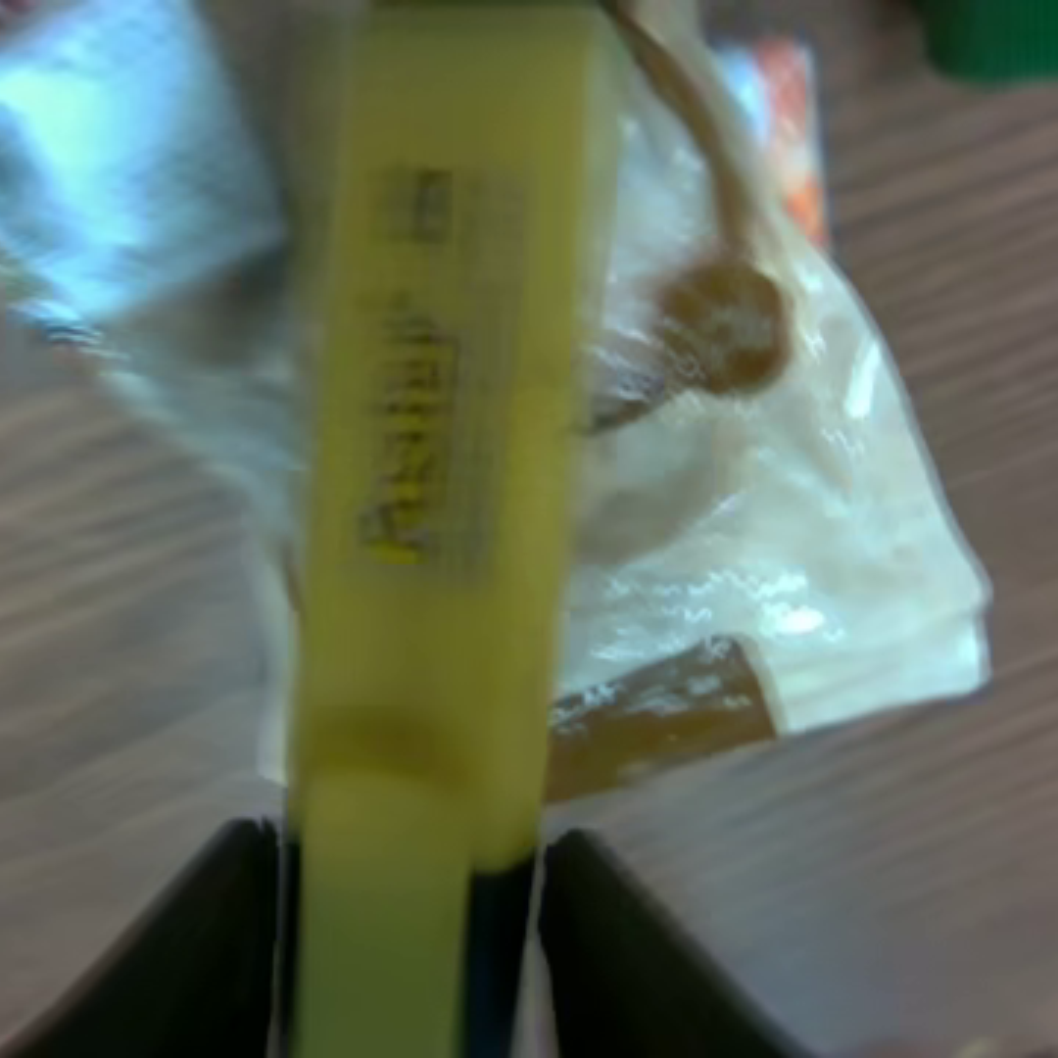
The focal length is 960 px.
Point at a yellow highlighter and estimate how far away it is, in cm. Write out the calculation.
Position in the image: (471, 163)
Edge pixels: (308, 513), (565, 543)
Apparent span = √((565 - 308)² + (543 - 513)²) = 259 px
Physical span ≈ 2.2 cm
Distance from the camera = focal length × physical span / apparent span = 960 × 2.2 / 259 = 8.2 cm
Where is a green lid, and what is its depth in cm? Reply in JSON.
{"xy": [988, 54], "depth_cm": 14.1}
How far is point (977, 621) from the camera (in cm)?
23.9
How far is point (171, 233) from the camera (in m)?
0.145
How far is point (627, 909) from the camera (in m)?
0.073
